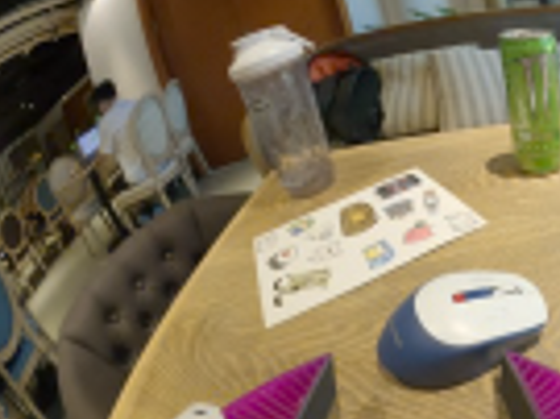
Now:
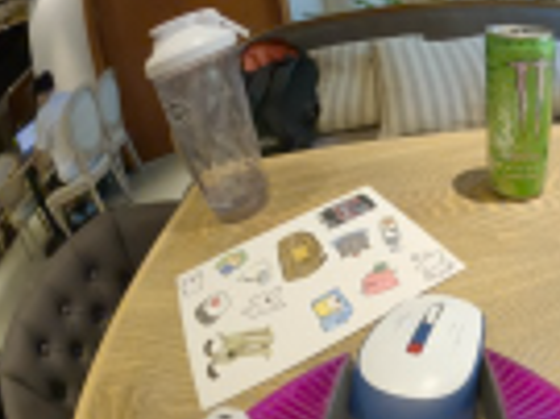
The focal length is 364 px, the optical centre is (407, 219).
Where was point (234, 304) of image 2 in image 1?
[301, 254]
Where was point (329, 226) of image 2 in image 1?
[383, 197]
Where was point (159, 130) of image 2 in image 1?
[230, 137]
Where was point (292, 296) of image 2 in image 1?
[348, 247]
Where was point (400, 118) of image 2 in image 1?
[457, 120]
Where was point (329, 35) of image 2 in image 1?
[389, 46]
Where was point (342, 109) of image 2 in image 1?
[404, 115]
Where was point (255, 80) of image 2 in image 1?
[322, 88]
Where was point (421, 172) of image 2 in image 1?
[461, 156]
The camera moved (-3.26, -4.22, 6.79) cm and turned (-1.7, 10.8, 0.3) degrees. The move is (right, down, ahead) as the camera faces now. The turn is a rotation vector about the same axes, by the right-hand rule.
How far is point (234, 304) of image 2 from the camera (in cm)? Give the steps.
Same point in image 1: (301, 254)
Lens distortion: too large to triangulate
Depth ~ 26.3 cm
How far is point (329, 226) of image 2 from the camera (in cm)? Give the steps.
Same point in image 1: (383, 197)
Lens distortion: small
With the camera's turn undone = (383, 197) rotated by (1.7, -10.8, -0.3) degrees = (312, 186)
Shift in y = 186 - 226 = -40 px
Pixels from centre = 186 - 219 = -33 px
Depth = (focal length * move down - pixels from centre * move ahead) / shift = (364 * (-4.22) - (-33) * 6.79) / (-40) = (-1536.08 - (-224.07)) / (-40) = -1312.01 / (-40) = 32.8 cm
